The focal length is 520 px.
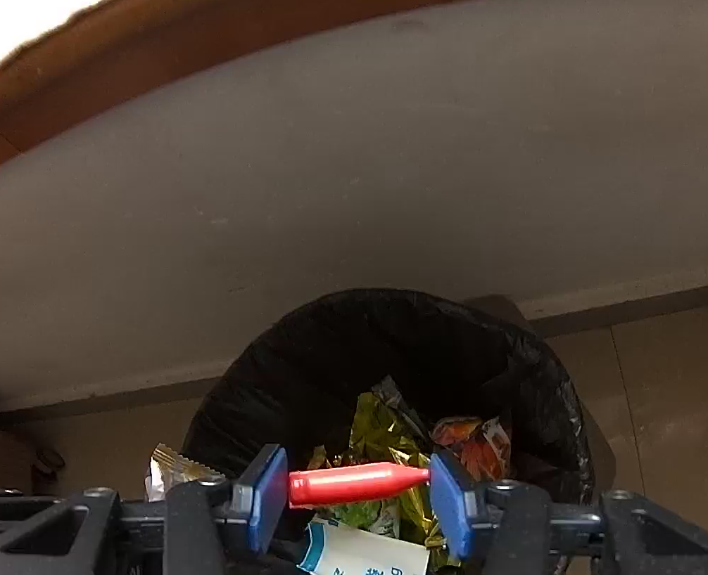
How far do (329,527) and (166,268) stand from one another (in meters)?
0.35

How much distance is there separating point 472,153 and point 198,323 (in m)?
0.47

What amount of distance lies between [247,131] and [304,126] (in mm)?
46

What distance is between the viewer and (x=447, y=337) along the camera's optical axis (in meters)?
0.52

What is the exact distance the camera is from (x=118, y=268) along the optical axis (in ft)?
1.86

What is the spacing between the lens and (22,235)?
0.47 m

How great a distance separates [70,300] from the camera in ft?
2.03

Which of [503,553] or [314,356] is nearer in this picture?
[503,553]

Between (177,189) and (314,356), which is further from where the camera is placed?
(314,356)

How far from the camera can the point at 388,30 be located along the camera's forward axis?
1.069 ft

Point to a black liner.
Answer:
[293, 377]

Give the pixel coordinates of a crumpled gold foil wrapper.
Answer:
[384,434]

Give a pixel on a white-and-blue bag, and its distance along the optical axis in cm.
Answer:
[370,564], 50.6 cm

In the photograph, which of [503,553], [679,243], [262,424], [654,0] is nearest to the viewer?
[503,553]

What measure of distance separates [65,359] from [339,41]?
2.399 ft

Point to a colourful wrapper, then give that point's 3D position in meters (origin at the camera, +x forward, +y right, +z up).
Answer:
(476,441), at (0.531, 0.130, -0.162)

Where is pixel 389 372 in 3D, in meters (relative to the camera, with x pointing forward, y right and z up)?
(0.589, 0.040, -0.095)

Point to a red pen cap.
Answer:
(356, 484)

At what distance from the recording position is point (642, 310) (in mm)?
842

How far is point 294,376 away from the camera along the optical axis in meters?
0.55

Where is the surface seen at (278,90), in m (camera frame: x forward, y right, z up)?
(0.368, -0.055, 0.146)

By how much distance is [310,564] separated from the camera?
0.52 meters
